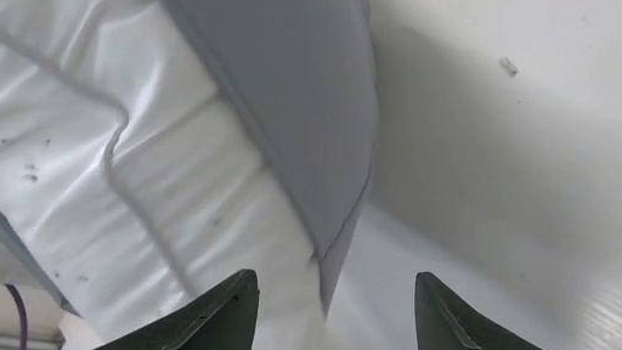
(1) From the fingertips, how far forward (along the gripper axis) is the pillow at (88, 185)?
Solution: Approx. 2.6 centimeters.
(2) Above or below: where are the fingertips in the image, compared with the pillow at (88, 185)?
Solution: Below.
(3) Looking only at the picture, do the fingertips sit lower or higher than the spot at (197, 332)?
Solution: Higher.
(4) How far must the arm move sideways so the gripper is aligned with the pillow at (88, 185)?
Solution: Left 8.1 centimeters.
